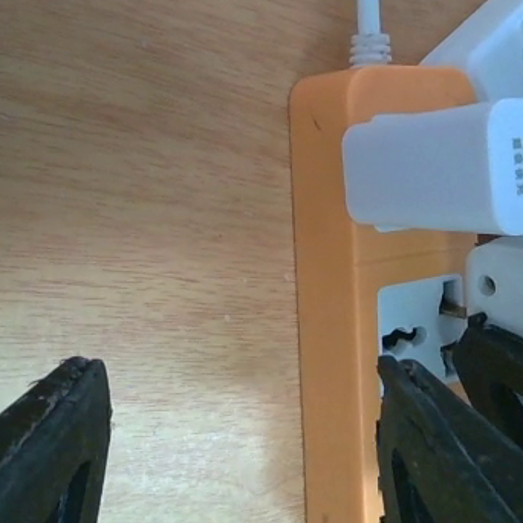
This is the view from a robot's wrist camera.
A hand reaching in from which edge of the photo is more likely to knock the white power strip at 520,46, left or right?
Right.
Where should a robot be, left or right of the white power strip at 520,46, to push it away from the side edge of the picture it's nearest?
Right.
